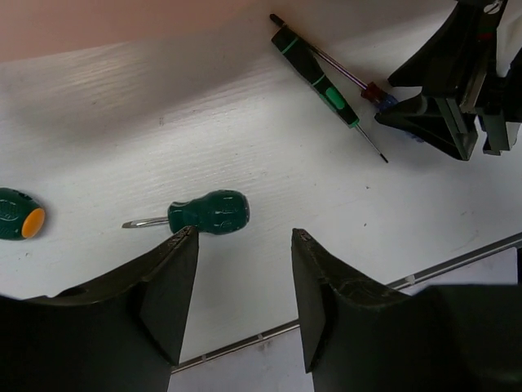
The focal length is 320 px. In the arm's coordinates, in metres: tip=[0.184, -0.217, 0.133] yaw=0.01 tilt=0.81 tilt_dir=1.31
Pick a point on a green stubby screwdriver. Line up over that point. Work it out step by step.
Green stubby screwdriver: at (208, 214)
Going straight down, the gripper lands at: (215, 207)
Offset right in the picture ≈ -0.005 m
Offset up in the picture ≈ -0.005 m
Picture right, in the arm's axes = (cos(yaw), sin(yaw)) = (cos(0.01), sin(0.01)) = (1.000, 0.010)
Picture up, in the arm's axes = (-sin(yaw), cos(yaw)) = (-0.010, 1.000)
Move = offset right × picture right + offset up × picture up = -0.005 × (1.000, 0.010) + (-0.005) × (-0.010, 1.000) = (-0.005, -0.005) m
Target = tip + move = (0.184, -0.217) + (-0.005, -0.005) = (0.179, -0.222) m
Distance to move = √((-0.005)² + (-0.005)²) = 0.007 m
Lined up already (within 0.02 m)? 0.007 < 0.02, so yes
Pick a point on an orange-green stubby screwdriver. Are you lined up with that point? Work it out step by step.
Orange-green stubby screwdriver: at (18, 214)
Going straight down, the gripper lands at: (215, 207)
Offset right in the picture ≈ -0.130 m
Offset up in the picture ≈ -0.001 m
Picture right, in the arm's axes = (cos(yaw), sin(yaw)) = (cos(0.01), sin(0.01)) = (1.000, 0.010)
Picture up, in the arm's axes = (-sin(yaw), cos(yaw)) = (-0.010, 1.000)
Move = offset right × picture right + offset up × picture up = -0.130 × (1.000, 0.010) + (-0.001) × (-0.010, 1.000) = (-0.130, -0.002) m
Target = tip + move = (0.184, -0.217) + (-0.130, -0.002) = (0.054, -0.219) m
Distance to move = √((-0.130)² + (-0.002)²) = 0.130 m
Lined up (within 0.02 m)? 0.130 ≥ 0.02, so no
